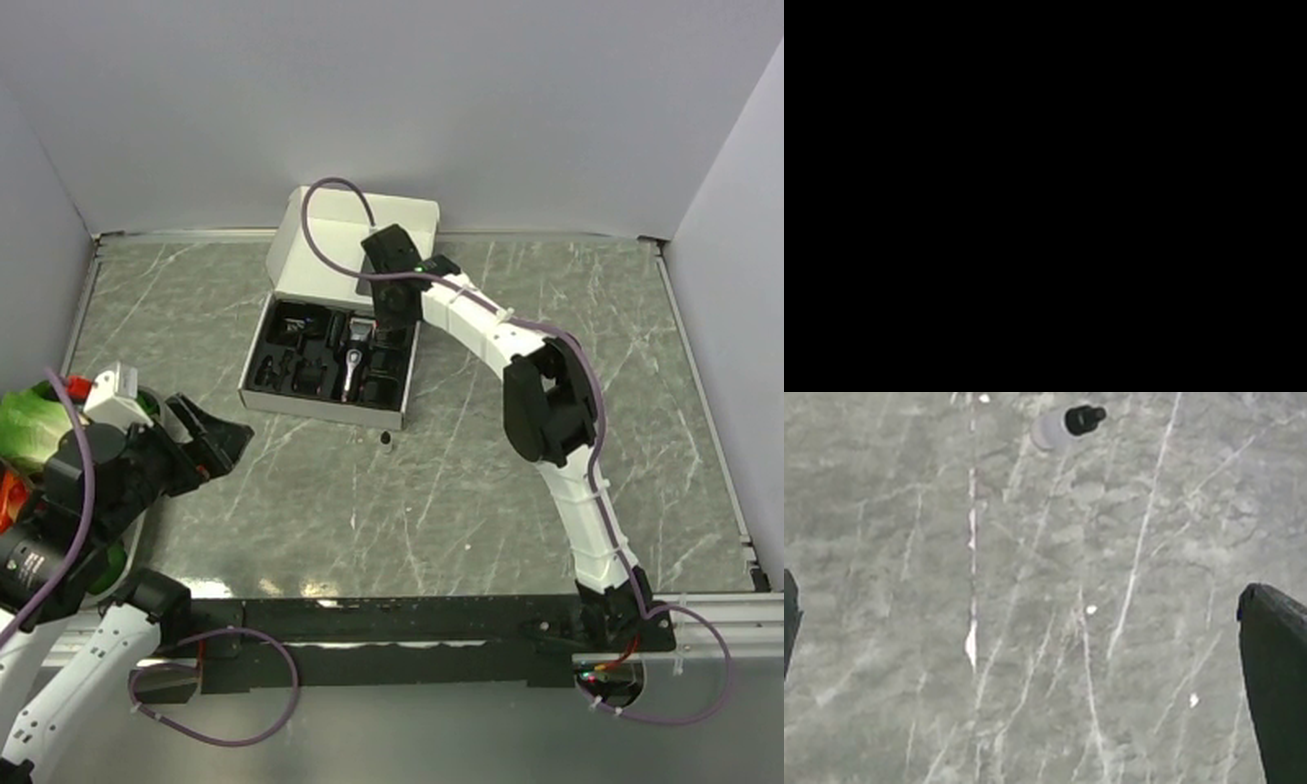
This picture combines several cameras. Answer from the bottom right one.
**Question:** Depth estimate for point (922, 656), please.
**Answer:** 41.5 cm

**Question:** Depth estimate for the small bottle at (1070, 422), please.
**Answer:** 43.9 cm

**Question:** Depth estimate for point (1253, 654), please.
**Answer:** 14.0 cm

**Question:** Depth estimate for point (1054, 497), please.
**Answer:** 47.3 cm

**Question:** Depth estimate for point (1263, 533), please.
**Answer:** 59.5 cm

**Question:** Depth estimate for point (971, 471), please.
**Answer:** 43.8 cm

